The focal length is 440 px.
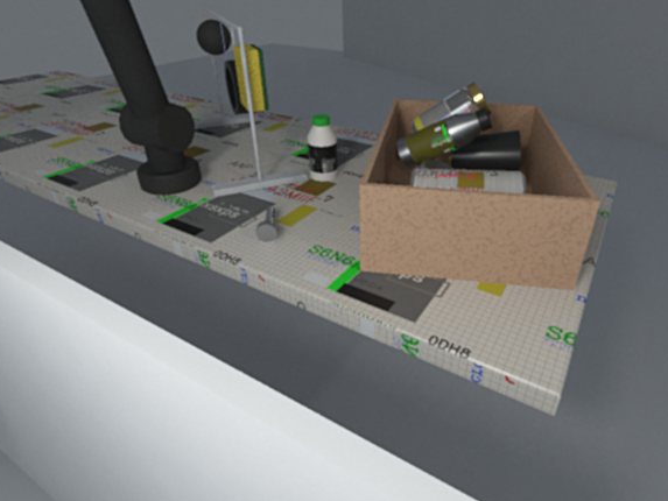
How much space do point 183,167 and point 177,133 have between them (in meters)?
0.064

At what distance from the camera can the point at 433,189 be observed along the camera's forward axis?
48.5 centimetres

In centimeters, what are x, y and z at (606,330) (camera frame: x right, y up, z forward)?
(86.2, -25.1, 134.1)

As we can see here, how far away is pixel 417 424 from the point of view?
1118 millimetres

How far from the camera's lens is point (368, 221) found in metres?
0.524

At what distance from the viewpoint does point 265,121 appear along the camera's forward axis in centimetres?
109.6

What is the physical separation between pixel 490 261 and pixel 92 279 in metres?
1.585

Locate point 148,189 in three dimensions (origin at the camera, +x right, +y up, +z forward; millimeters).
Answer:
(-304, 104, 765)

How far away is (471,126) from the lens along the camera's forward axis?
1.915 ft

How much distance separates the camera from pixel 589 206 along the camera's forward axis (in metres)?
0.452

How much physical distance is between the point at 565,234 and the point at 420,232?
0.163 metres

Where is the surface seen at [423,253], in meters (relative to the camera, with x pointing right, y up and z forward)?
(0.110, -0.003, 0.531)

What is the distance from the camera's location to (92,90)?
139.3 centimetres

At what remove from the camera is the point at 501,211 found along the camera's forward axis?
1.569 feet

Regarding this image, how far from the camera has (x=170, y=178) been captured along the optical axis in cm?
75.2

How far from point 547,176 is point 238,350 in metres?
1.026
